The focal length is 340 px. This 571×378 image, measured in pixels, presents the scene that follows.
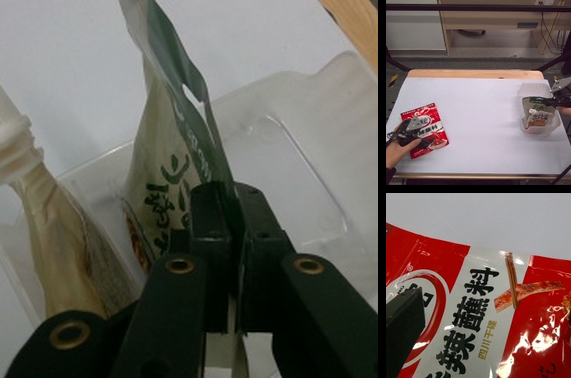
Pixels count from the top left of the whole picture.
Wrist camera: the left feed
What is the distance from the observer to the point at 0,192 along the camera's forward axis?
238 millimetres

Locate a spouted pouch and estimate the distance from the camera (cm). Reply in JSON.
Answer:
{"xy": [29, 213], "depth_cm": 9.8}

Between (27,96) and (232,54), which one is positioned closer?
(27,96)

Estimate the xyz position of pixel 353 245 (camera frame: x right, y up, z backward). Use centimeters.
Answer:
(13.2, -4.5, -27.3)

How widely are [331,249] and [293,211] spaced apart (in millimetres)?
42

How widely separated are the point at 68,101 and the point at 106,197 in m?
0.084

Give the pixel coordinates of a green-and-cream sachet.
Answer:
(170, 148)

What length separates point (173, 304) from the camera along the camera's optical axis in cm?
6.1

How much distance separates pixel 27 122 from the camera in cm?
9.6

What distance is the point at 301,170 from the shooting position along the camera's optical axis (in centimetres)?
28.7

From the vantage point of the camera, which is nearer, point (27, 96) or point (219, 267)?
point (219, 267)

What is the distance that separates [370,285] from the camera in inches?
8.05

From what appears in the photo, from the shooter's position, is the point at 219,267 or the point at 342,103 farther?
the point at 342,103

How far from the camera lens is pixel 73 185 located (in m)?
0.247

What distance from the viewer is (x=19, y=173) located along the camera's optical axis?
94mm

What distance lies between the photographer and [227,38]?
313 millimetres

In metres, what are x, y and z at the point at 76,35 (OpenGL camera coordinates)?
(-0.094, 0.128, -0.285)

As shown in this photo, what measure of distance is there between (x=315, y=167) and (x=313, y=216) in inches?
1.65

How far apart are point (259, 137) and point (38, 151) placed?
21.9 centimetres
